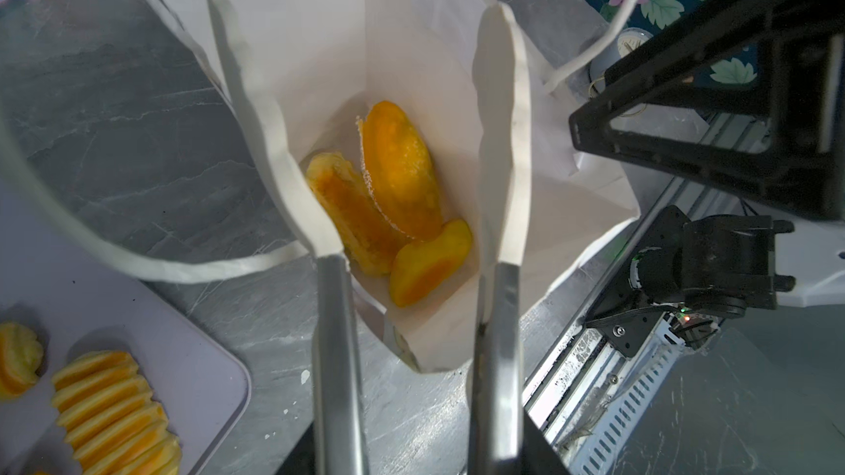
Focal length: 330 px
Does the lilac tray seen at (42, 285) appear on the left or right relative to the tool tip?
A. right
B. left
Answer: B. left
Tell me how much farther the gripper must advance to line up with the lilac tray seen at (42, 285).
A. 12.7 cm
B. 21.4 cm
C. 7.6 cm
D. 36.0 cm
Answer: B. 21.4 cm
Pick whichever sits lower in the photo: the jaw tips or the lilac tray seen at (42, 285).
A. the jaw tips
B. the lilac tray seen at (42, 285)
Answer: A. the jaw tips
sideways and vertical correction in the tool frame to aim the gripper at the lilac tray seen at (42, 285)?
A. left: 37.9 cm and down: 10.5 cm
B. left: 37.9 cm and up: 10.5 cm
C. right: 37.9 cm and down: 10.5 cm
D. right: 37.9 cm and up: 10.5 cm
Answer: A. left: 37.9 cm and down: 10.5 cm
